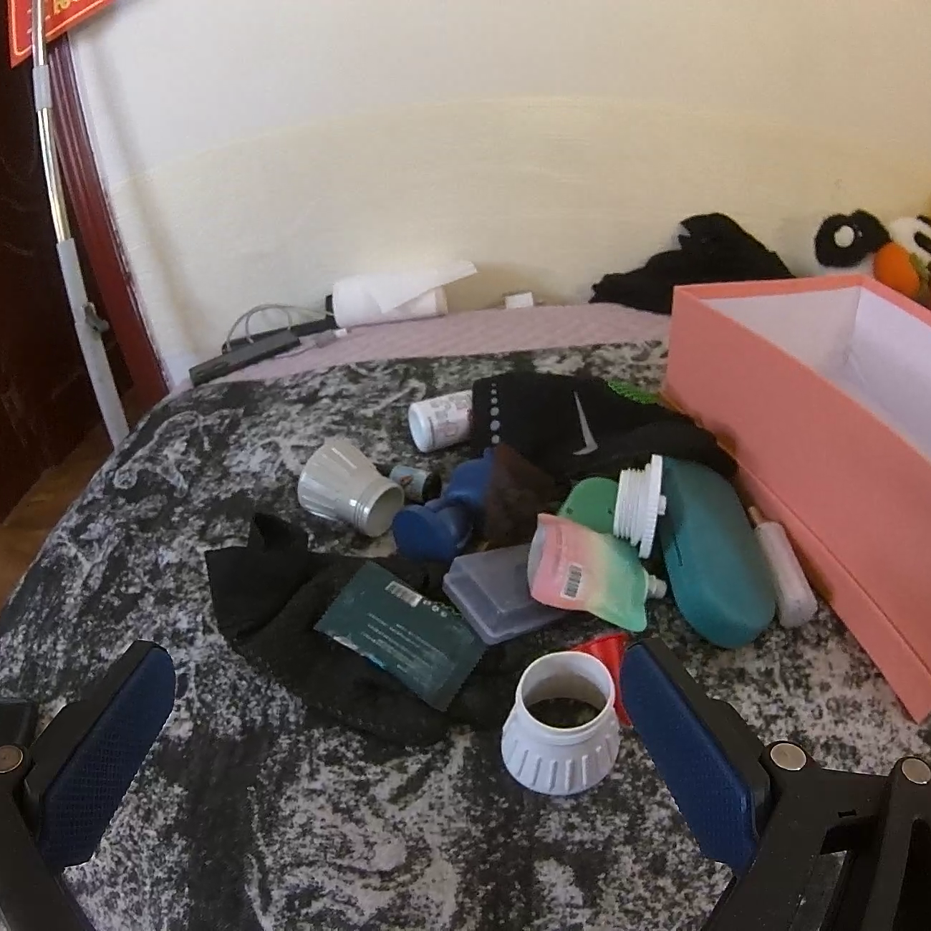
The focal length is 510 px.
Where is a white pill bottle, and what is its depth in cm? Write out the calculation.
Location: (441, 420)
Edge pixels: (409, 430), (470, 414)
Apparent size = sqrt((470 - 409)^2 + (430 - 414)^2) = 63 px
Real size ≈ 5.4 cm
Distance from the camera = focal length * real size / apparent size = 510 * 5.4 / 63 = 43.7 cm
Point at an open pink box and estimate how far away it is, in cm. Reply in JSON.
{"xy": [831, 459], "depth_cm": 22.7}
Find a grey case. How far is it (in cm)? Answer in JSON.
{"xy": [495, 594], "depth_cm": 27.3}
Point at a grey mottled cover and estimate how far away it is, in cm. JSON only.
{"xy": [273, 803], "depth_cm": 21.9}
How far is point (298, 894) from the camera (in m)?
0.179
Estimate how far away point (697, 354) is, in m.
0.337
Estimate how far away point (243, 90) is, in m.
0.600
